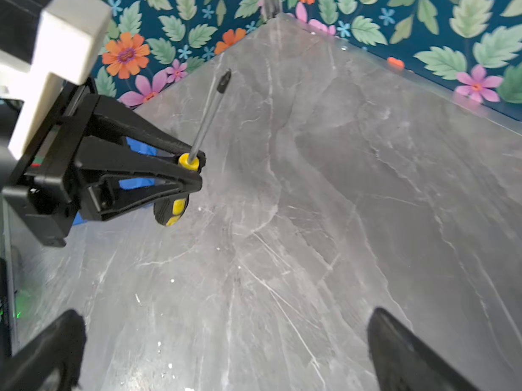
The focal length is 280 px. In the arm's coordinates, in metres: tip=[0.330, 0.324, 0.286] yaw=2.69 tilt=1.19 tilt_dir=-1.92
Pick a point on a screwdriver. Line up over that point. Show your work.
Screwdriver: at (167, 210)
Going straight down, the gripper lands at: (283, 389)
Error right in the image ≈ -0.058 m
Error up in the image ≈ 0.092 m
Image right, in the arm's axes = (cos(yaw), sin(yaw)) = (cos(2.69), sin(2.69)) = (-0.900, 0.436)
Image up, in the arm's axes = (-sin(yaw), cos(yaw)) = (-0.436, -0.900)
Move = error right · image right + error up · image up = -0.058 · (-0.900, 0.436) + 0.092 · (-0.436, -0.900) = (0.012, -0.108) m
Target = tip + move = (0.330, 0.324) + (0.012, -0.108) = (0.342, 0.216) m
Distance to move = √(0.012² + (-0.108)²) = 0.109 m
Lined up already (within 0.02 m)? 0.109 ≥ 0.02, so no
